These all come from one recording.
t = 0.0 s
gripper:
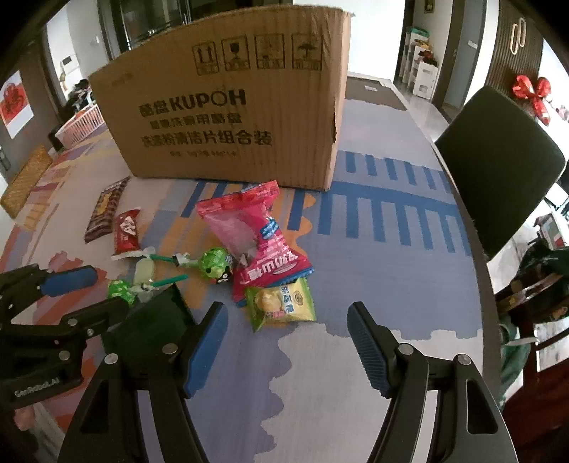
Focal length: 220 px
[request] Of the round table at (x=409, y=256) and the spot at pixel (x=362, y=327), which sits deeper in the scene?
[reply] round table at (x=409, y=256)
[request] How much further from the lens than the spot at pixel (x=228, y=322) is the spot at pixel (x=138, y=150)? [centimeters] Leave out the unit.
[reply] 3.8
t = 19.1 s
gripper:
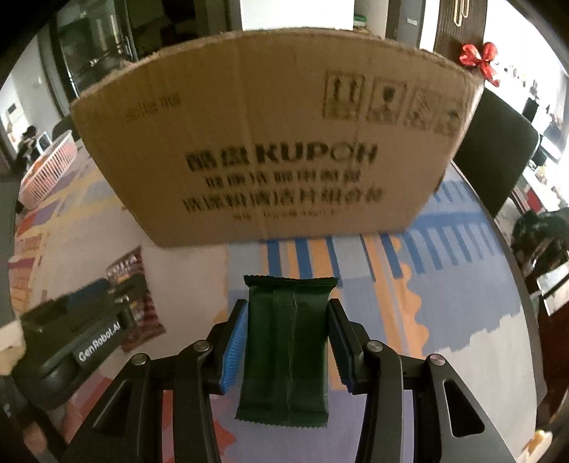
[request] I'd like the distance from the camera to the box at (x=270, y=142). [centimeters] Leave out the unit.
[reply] 10.9
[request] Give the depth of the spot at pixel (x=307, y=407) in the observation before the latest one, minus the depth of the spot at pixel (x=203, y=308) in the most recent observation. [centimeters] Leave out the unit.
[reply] -6.1
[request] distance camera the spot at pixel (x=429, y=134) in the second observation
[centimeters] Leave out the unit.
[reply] 10.0
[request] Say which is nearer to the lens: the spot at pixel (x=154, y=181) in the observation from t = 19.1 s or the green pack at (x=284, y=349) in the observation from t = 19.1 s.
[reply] green pack at (x=284, y=349) in the observation from t = 19.1 s
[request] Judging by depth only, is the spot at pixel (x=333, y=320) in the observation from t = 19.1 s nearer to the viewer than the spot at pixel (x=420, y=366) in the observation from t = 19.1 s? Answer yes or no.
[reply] no
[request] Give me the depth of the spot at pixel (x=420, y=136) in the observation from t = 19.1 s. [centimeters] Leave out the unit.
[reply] 10.2
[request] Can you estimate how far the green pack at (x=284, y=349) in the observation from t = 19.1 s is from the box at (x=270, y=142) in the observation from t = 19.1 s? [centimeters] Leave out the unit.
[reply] 10.6
